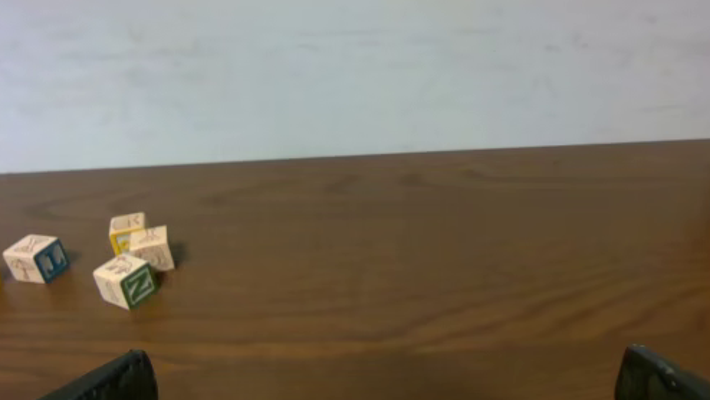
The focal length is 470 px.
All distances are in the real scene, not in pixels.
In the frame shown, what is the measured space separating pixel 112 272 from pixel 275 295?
0.410ft

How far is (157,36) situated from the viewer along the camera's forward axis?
0.535 metres

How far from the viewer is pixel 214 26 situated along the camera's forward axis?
0.531 metres

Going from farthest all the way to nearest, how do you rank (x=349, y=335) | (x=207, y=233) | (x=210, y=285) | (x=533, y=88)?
(x=533, y=88) > (x=207, y=233) > (x=210, y=285) > (x=349, y=335)

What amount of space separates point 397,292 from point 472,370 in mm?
93

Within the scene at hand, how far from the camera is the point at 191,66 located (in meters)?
0.553

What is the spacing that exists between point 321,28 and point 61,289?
1.202 ft

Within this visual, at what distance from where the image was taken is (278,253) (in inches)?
16.91

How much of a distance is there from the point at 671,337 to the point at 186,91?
1.781 ft

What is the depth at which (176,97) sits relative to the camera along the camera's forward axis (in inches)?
22.43

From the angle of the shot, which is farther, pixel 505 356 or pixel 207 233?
pixel 207 233

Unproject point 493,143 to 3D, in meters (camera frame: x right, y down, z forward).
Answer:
(0.183, -0.075, 0.611)

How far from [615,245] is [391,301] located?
22.4 centimetres

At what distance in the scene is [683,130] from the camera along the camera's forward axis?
0.609 meters

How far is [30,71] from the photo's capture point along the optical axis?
552mm

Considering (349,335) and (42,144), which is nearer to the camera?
(349,335)

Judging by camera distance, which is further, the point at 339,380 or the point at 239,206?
the point at 239,206

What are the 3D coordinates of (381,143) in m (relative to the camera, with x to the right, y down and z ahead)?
(0.035, -0.073, 0.606)

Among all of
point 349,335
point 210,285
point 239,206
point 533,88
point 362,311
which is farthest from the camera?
point 533,88

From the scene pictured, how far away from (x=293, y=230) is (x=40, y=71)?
0.359 metres

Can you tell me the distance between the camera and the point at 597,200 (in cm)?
49.5

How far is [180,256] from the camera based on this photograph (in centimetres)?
43.1

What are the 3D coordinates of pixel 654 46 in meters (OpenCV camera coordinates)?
(0.365, -0.186, 0.554)
